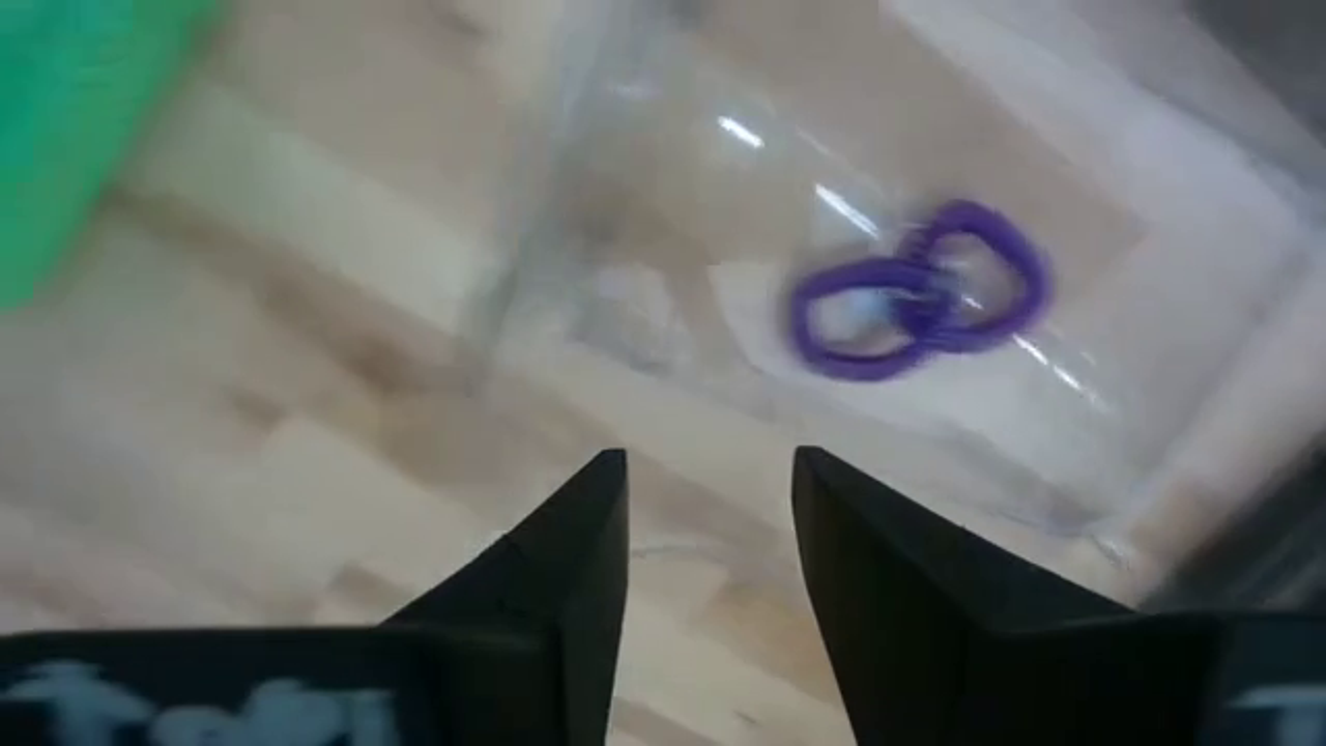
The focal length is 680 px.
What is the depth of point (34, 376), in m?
0.230
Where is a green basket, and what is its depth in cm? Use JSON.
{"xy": [94, 52], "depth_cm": 14.8}
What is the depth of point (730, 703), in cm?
28.9
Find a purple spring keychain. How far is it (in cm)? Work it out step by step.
Location: (908, 276)
Endpoints: (804, 362), (1030, 244)
Span in pixels = sqrt((1030 - 804)^2 + (362 - 244)^2) = 255 px
True span ≈ 7.9 cm
Distance from the camera = focal length * true span / span in pixels = 680 * 7.9 / 255 = 21.1 cm
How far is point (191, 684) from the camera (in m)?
0.035
